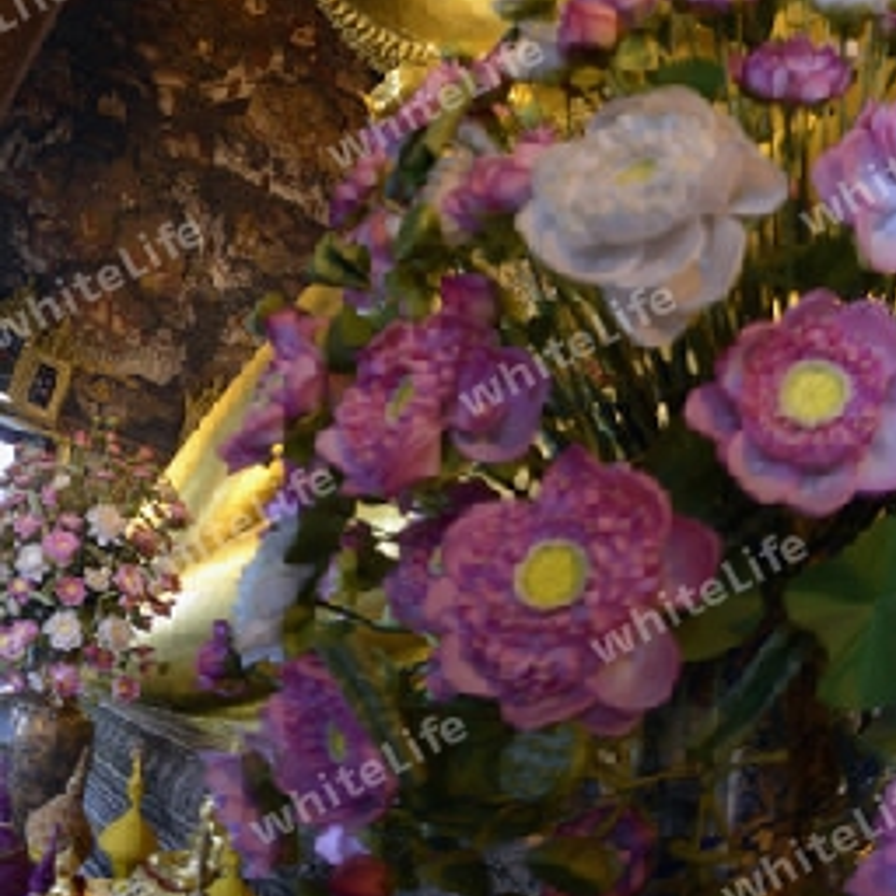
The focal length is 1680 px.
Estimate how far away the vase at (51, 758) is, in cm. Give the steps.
Endpoints: (81, 707), (16, 825)
Actual size ≈ 12.8 cm
Apparent size = √((81 - 16)² + (825 - 707)²) = 135 px
Distance = focal length × actual size / apparent size = 1680 × 12.8 / 135 = 159.3 cm
